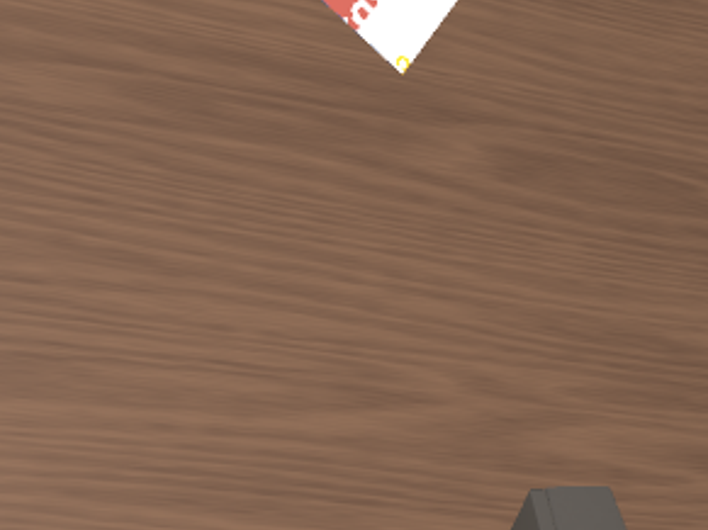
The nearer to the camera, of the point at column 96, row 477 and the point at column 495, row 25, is the point at column 96, row 477.
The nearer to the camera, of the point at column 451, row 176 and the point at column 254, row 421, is the point at column 254, row 421.
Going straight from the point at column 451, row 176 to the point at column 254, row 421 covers 8.4 centimetres.
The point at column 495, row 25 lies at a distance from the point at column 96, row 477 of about 16.1 centimetres.
